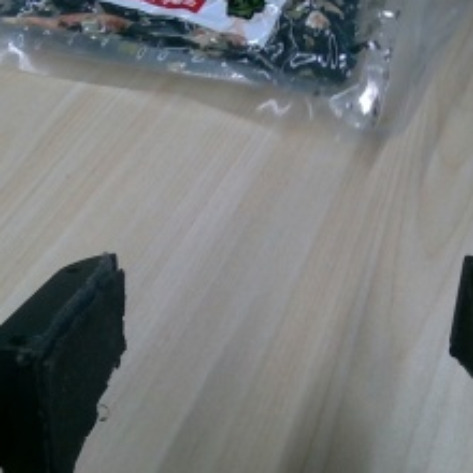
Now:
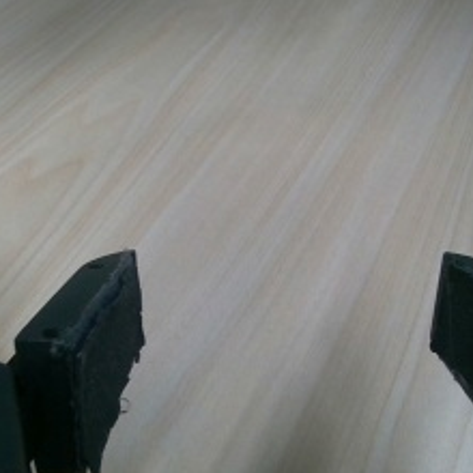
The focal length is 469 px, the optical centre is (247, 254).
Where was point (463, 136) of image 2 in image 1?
[382, 167]
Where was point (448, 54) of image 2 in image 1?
[366, 75]
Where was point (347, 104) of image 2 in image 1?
[254, 132]
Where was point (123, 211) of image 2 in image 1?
out of view
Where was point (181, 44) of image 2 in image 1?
[69, 65]
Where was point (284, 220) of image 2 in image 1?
[176, 273]
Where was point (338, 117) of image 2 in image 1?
[244, 147]
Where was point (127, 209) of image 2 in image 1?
out of view
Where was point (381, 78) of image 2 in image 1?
[293, 102]
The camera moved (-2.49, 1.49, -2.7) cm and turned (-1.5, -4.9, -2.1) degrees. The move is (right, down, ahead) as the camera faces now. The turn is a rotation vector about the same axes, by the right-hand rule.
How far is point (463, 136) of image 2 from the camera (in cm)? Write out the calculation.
Same point in image 1: (382, 167)
Lens distortion: small
With the camera's turn undone = (382, 167) rotated by (1.5, 4.9, 2.1) degrees = (431, 157)
Parallax in x = 431 - 463 = -32 px
Pixels from centre = 431 - 247 = 184 px
Depth = (focal length · move right - pixels from centre · move ahead) / parallax = (469 · (-2.49) - 184 · (-2.7)) / (-32) = (-1167.81 - (-496.8)) / (-32) = -671.01 / (-32) = 21.0 cm
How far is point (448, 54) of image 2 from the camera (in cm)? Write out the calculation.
Same point in image 1: (366, 75)
Lens distortion: small
With the camera's turn undone = (366, 75) rotated by (1.5, 4.9, 2.1) degrees = (418, 61)
Parallax in x = 418 - 448 = -30 px
Pixels from centre = 418 - 247 = 171 px
Depth = (focal length · move right - pixels from centre · move ahead) / parallax = (469 · (-2.49) - 171 · (-2.7)) / (-30) = (-1167.81 - (-461.7)) / (-30) = -706.11 / (-30) = 23.5 cm
